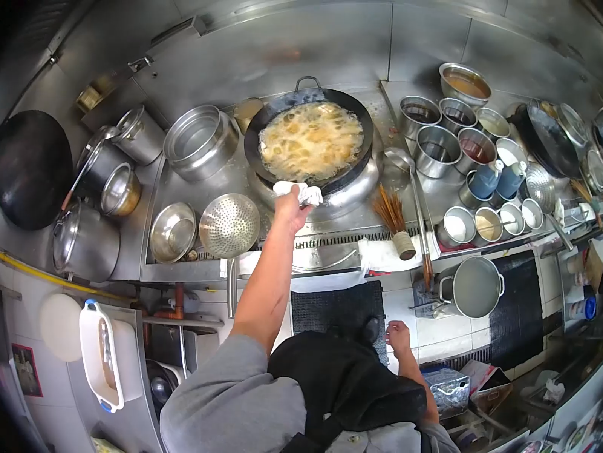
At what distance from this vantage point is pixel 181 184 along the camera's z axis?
1053mm

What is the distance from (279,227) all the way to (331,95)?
0.625 metres

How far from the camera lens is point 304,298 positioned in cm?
148.9

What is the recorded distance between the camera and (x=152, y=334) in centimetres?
127.2

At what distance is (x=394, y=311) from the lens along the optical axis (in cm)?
134.5

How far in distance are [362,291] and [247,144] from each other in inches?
42.35

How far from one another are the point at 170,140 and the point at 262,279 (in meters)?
0.960

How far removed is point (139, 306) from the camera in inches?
55.86

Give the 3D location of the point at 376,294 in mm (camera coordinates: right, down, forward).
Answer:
(471, 434, 1378)

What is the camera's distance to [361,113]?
744 millimetres

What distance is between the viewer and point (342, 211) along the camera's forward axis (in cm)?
89.2

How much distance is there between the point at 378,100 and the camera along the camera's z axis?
3.235ft

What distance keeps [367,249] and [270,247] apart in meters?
0.343

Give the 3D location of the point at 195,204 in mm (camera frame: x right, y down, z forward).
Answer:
(-481, -96, 972)

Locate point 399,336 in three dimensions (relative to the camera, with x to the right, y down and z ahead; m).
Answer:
(0.286, 0.330, 0.592)

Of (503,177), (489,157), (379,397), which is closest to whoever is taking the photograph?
(379,397)

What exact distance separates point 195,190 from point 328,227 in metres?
0.665

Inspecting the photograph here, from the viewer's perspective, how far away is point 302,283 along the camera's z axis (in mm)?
808

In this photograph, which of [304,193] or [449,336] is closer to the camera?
[304,193]

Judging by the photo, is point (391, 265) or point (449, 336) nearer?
point (391, 265)

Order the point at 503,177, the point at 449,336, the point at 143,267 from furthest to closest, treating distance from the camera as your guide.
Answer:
the point at 449,336 > the point at 143,267 > the point at 503,177

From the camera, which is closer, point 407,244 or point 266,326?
point 266,326

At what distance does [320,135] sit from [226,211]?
44.4 cm
